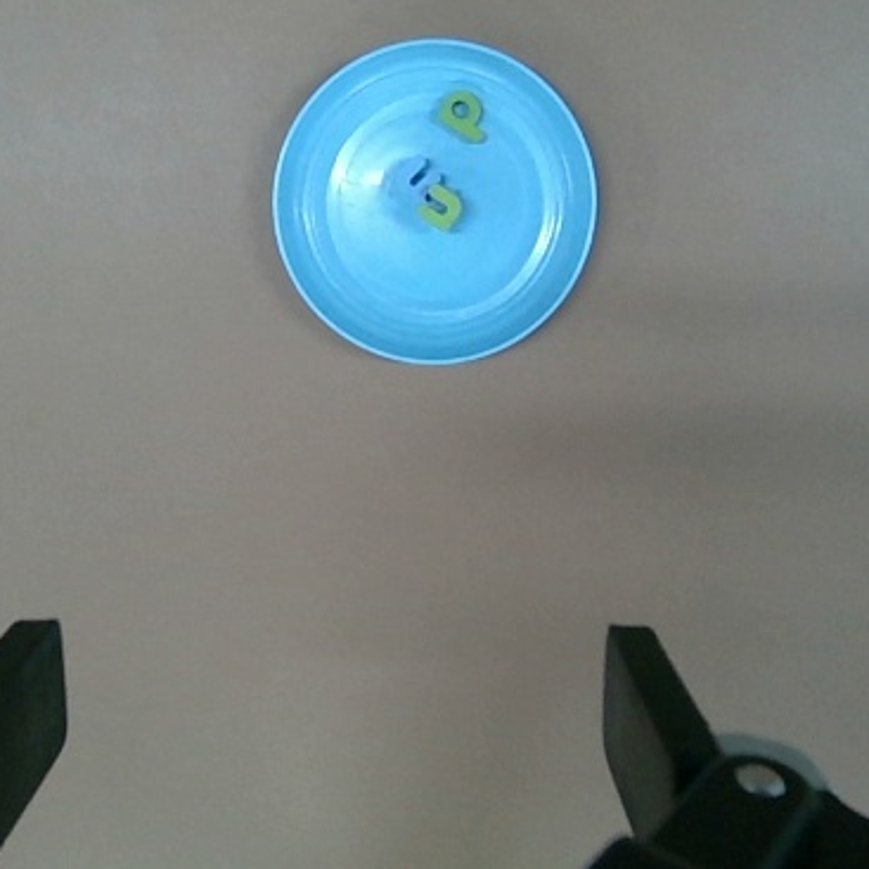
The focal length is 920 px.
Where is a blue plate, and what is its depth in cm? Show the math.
Pixel: (363, 226)
Endpoints: (403, 42), (467, 360)
Span in the image = √((467 − 403)² + (360 − 42)²) = 324 px
Physical span ≈ 20.2 cm
Distance = focal length × physical span / span in the image = 920 × 20.2 / 324 = 57.4 cm
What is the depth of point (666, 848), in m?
0.087
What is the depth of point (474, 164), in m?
0.583
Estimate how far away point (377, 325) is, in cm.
59.1
